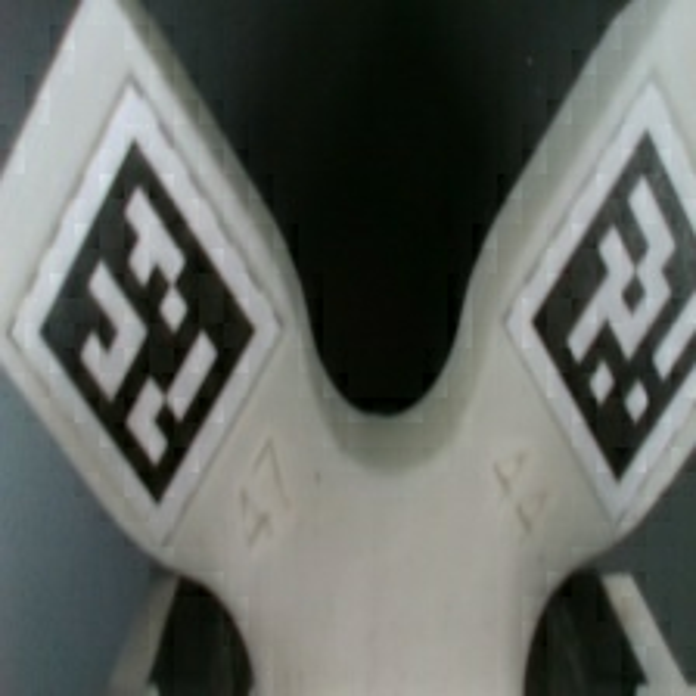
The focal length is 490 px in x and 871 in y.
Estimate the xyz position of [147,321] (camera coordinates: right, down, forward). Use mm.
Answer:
(-26, -1, 63)

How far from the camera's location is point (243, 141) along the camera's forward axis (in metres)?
0.099

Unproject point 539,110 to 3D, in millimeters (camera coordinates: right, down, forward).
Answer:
(38, -27, 101)

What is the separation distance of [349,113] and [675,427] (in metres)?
0.064

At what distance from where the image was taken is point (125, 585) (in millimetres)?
112

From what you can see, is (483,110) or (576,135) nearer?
(576,135)

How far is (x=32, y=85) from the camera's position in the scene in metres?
0.095

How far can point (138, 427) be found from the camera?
6.5 centimetres

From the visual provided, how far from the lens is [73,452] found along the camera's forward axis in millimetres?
65

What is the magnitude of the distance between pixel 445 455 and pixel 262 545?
0.084 feet

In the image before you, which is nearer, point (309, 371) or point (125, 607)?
point (309, 371)

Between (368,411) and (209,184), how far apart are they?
5.8 centimetres

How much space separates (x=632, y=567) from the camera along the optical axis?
0.118m

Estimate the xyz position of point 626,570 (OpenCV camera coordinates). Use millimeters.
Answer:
(65, 31, 118)

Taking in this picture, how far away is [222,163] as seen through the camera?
6.0cm

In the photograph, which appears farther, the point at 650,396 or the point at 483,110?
the point at 483,110

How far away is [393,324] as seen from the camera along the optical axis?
0.106m

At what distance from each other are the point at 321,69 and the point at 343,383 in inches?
1.47

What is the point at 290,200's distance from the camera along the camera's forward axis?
101 mm

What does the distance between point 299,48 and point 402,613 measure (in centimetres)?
6.3
